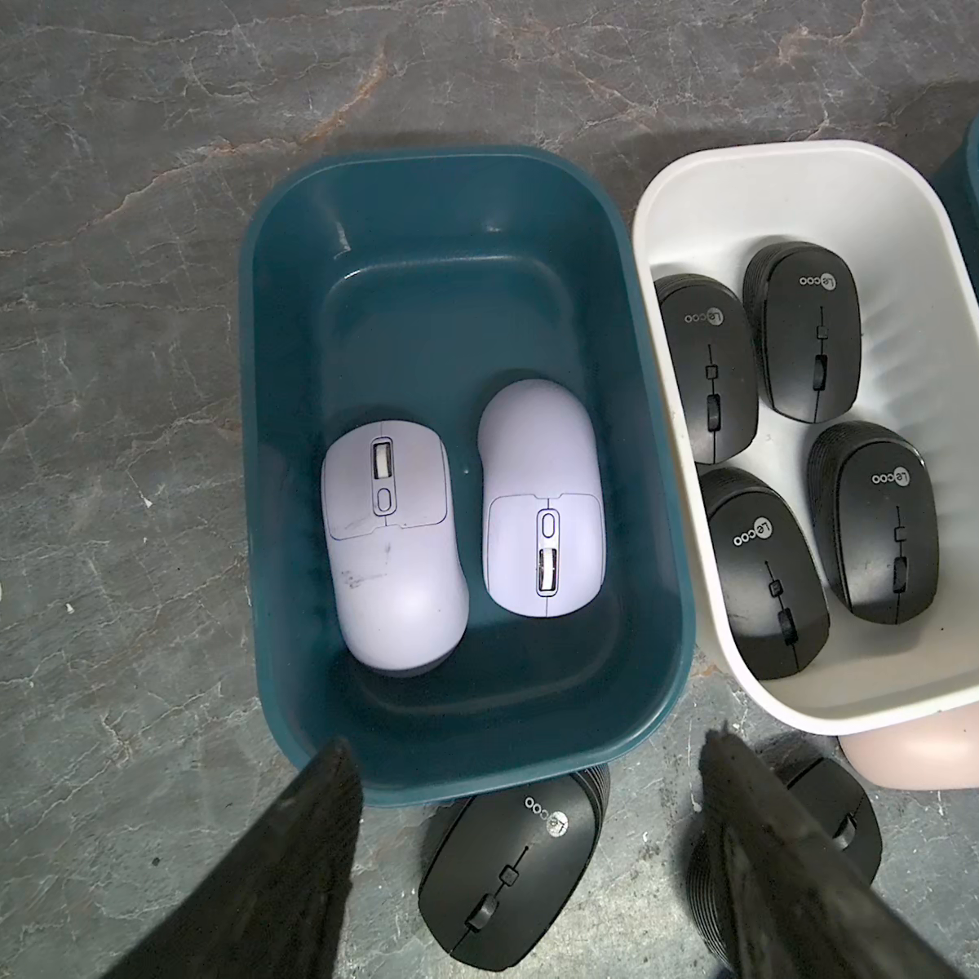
Let me know whether the black mouse at <798, 290> exceeds 0.02 m in width.
Answer:
yes
The black mouse at <798, 290>, length end to end (m)?
Answer:
0.093 m
how far away is the black mouse at <798, 290> from the white box at <836, 195>
Use m.
Answer:
0.053 m
camera to the black mouse at <798, 290> distance pls
Use m.
Answer:
0.291 m
